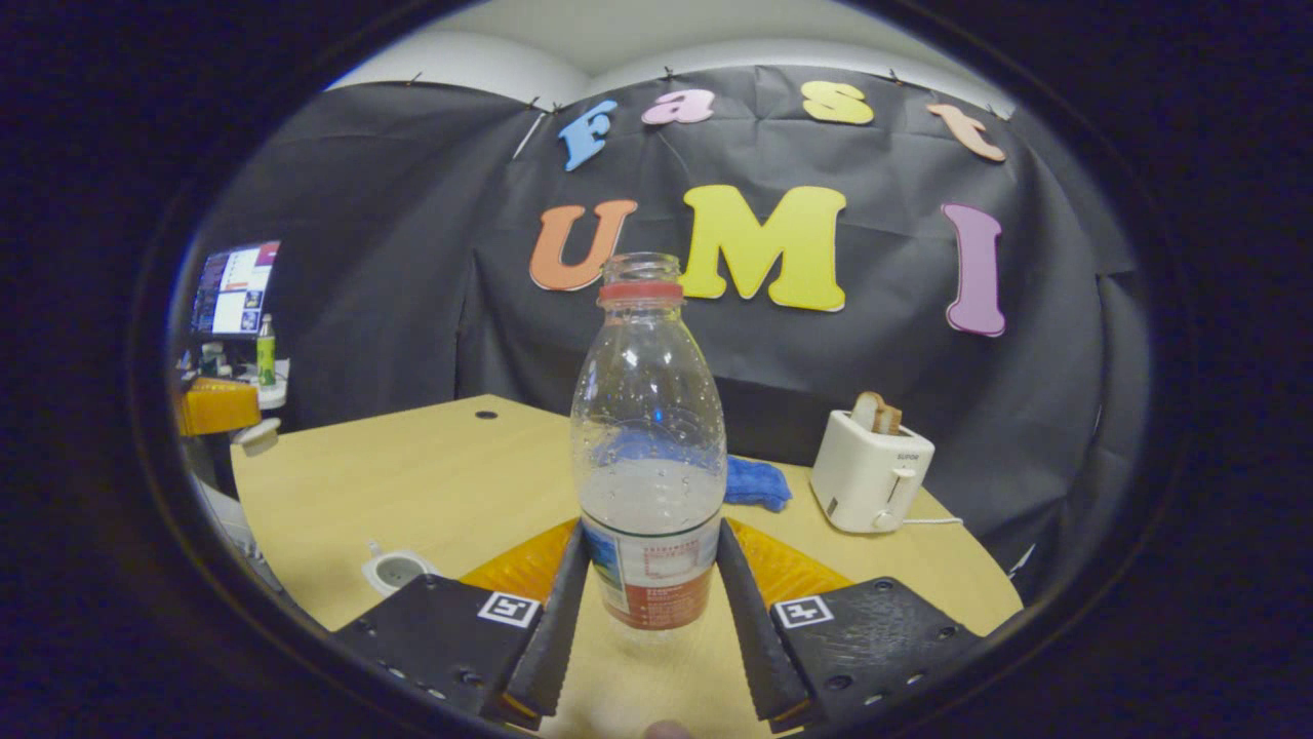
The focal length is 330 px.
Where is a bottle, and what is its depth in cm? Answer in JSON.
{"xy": [648, 452], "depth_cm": 10.1}
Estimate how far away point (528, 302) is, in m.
0.869
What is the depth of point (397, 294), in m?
0.746
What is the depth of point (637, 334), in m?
0.108
